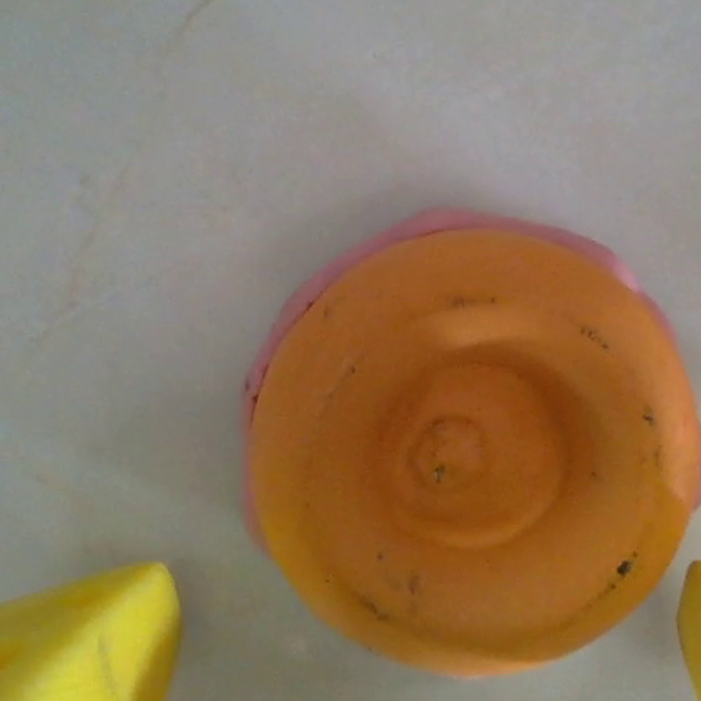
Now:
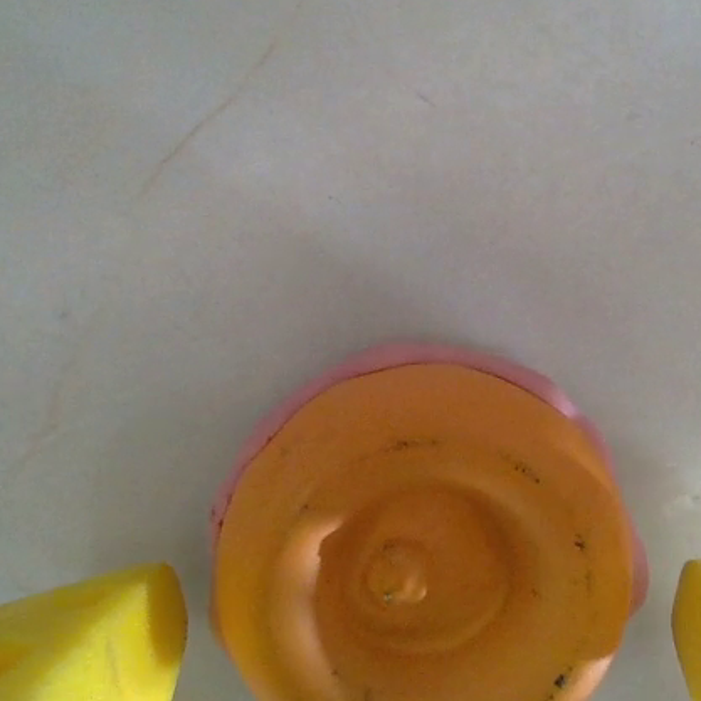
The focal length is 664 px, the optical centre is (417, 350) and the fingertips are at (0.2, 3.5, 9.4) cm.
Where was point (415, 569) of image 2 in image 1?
[467, 447]
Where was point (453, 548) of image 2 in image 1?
[507, 428]
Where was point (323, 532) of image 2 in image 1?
[371, 396]
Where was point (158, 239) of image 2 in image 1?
[188, 99]
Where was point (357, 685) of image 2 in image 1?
[403, 571]
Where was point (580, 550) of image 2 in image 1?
[649, 424]
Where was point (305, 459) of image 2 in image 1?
[351, 318]
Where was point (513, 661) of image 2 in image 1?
[572, 549]
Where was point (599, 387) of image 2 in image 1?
[661, 269]
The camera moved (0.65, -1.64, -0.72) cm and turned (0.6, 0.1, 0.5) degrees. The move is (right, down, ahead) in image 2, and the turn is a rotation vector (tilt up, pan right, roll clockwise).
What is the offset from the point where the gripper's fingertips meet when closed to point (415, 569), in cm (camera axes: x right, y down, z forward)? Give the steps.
Same point in image 1: (467, 447)
Lens distortion: small
With the camera's turn undone = (467, 447) rotated by (-0.6, -0.1, -0.5) degrees = (467, 454)
Parallax in y = 454 − 569 = -115 px
Pixels from centre = 454 − 350 = 104 px
Depth = (focal length × move down − pixels from centre × move ahead) ÷ parallax = (664 × (-1.64) − 104 × (-0.72)) ÷ (-115) = (-1088.96 − (-74.88)) ÷ (-115) = -1014.08 ÷ (-115) = 8.8 cm
Right of the camera = (x − centre x) × depth ÷ focal length = (415 − 417) × 8.8 ÷ 664 = 0.0 cm
Down from the camera = (y − centre y) × depth ÷ focal length = (569 − 350) × 8.8 ÷ 664 = 2.9 cm
From the fingertips = (right, down, depth) − fingertips = (0.0, 2.9, 8.8) − (0.2, 3.5, 9.4) = (-0.2, -0.6, -0.6) cm
Is that point where the fingertips would close? yes
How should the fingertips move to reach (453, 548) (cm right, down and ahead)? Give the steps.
Same point in image 1: (507, 428)
Lens distortion: small
With the camera's turn undone = (507, 428) rotated by (-0.6, -0.1, -0.5) degrees = (507, 434)
Parallax in y = 434 − 548 = -114 px
Pixels from centre = 434 − 350 = 84 px
Depth = (focal length × move down − pixels from centre × move ahead) ÷ parallax = (664 × (-1.64) − 84 × (-0.72)) ÷ (-114) = (-1088.96 − (-60.48)) ÷ (-114) = -1028.48 ÷ (-114) = 9.0 cm
Right of the camera = (x − centre x) × depth ÷ focal length = (453 − 417) × 9.0 ÷ 664 = 0.5 cm
Down from the camera = (y − centre y) × depth ÷ focal length = (548 − 350) × 9.0 ÷ 664 = 2.7 cm
From the fingertips = (right, down, depth) − fingertips = (0.5, 2.7, 9.0) − (0.2, 3.5, 9.4) = (0.3, -0.8, -0.4) cm
Is that point where the fingertips would close? yes
